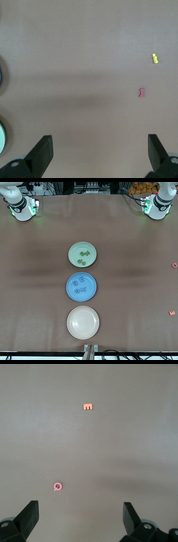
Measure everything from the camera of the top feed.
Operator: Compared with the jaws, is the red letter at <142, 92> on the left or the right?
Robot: right
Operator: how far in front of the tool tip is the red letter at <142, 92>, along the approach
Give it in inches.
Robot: 16.6 in
